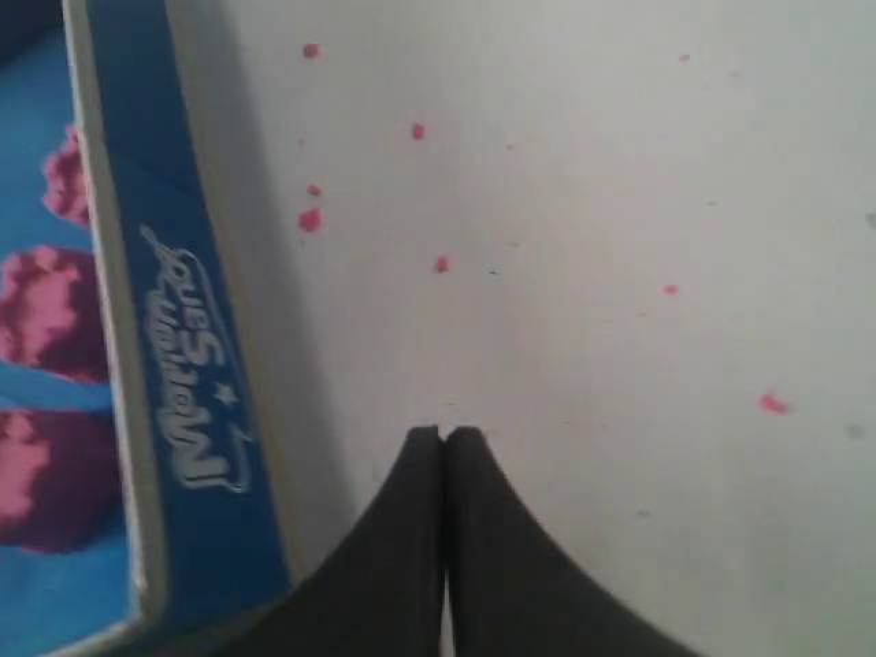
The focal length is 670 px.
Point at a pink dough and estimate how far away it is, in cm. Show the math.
Pixel: (49, 307)
Endpoints: (54, 248), (54, 372)
Apparent span = 372 - 248 = 124 px
Physical span ≈ 6.0 cm
Depth = focal length · physical span / apparent span = 670 · 6.0 / 124 = 32.4 cm
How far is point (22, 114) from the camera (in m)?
0.435
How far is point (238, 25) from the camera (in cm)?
40.3
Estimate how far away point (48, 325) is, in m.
0.319
